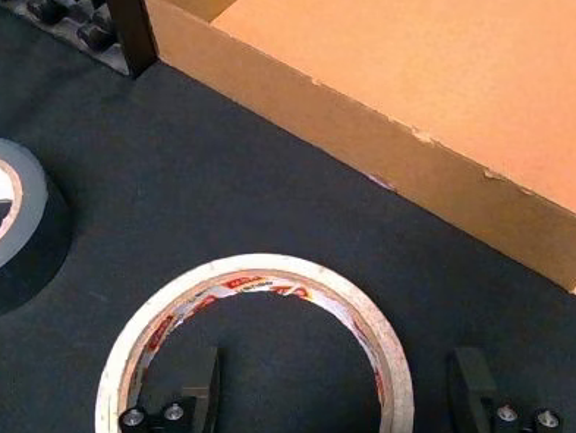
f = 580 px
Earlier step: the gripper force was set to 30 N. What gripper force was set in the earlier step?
The gripper force was set to 30 N.
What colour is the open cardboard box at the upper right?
The cardboard box is brown.
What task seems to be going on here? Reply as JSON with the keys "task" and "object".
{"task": "probably picking up an object with the gripper", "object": "the ring-shaped roll between the gripper fingers"}
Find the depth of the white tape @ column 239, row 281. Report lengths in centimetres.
19.8
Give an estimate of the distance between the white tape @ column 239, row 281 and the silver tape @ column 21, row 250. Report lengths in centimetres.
7.0
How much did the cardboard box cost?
The photo doesn't show what the box cost, so I can't tell.
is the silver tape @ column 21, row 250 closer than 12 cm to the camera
no
